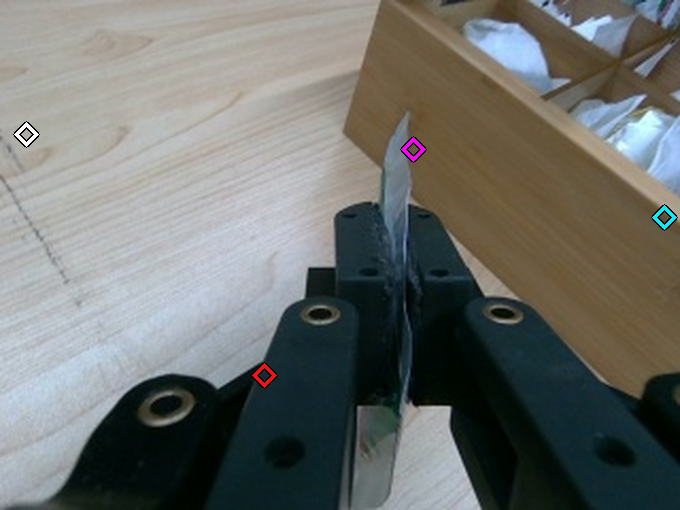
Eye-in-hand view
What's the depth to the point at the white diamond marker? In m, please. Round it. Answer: Roughly 0.20 meters from the viewpoint.
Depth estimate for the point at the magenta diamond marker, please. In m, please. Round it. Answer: The point at the magenta diamond marker sits about 0.22 meters away.
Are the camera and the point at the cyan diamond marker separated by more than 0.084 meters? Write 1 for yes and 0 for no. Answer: 1
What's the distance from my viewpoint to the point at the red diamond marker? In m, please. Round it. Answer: 0.06 meters from the camera.
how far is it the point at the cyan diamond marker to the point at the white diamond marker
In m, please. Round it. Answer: roughly 0.25 meters
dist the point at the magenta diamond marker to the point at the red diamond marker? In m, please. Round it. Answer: I'd say 0.17 meters.
